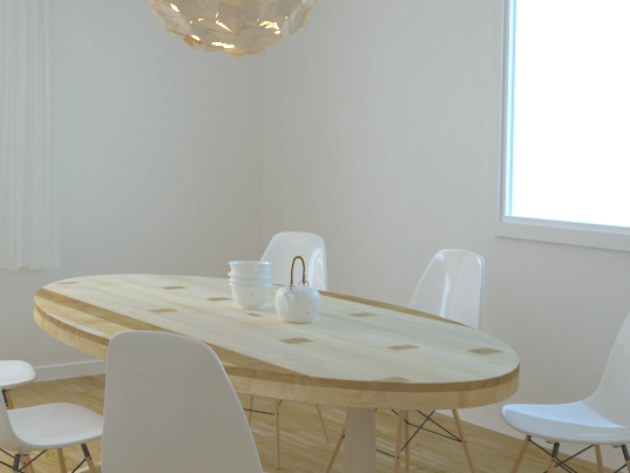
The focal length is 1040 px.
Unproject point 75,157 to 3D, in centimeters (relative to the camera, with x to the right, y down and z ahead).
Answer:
(-130, -42, 556)

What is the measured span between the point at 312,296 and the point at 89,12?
286cm

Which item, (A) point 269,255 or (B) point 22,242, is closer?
(A) point 269,255

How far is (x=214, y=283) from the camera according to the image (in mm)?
4226

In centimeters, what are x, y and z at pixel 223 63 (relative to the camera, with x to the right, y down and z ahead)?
(-54, -102, 608)

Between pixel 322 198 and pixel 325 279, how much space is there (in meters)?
1.35

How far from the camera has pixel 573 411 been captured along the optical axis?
11.3 ft

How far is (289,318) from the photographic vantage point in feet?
11.0

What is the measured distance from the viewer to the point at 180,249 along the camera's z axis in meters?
6.01

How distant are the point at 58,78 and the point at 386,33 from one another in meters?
1.77

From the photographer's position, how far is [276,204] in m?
6.22

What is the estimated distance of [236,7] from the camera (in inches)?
125

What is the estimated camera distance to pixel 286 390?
104 inches

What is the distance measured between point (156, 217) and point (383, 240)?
1.33 m

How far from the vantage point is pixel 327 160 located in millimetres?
5808

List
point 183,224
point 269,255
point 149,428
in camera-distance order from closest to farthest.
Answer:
point 149,428, point 269,255, point 183,224

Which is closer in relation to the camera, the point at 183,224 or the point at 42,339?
the point at 42,339

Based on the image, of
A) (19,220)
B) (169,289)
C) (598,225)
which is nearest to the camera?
(169,289)

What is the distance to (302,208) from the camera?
19.7 ft

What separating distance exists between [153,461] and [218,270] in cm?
389

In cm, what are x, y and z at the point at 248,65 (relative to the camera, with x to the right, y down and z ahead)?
(-40, -103, 618)

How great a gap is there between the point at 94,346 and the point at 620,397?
1.65 meters

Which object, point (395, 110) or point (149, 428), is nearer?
point (149, 428)
